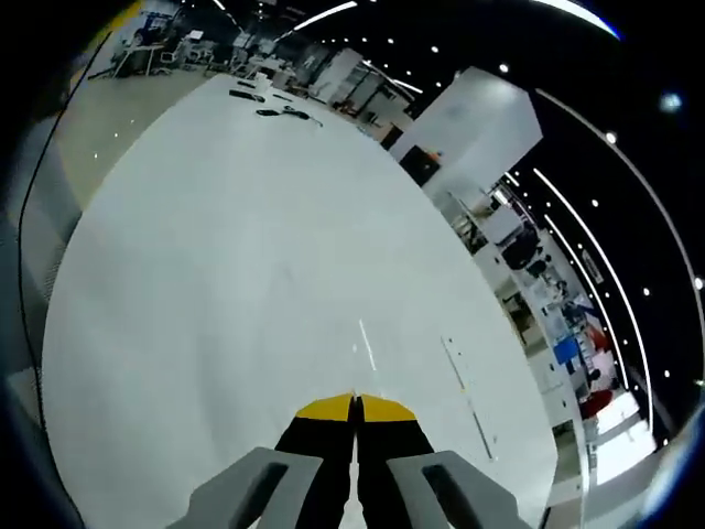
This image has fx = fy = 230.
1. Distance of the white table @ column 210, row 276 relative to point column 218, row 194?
approx. 15.1 centimetres
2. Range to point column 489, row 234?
approx. 206.7 centimetres
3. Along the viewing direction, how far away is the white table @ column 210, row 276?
approx. 21.7 centimetres
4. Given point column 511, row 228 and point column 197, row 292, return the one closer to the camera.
point column 197, row 292
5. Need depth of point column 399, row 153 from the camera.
approx. 274.2 centimetres
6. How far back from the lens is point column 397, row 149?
approx. 278.0 centimetres
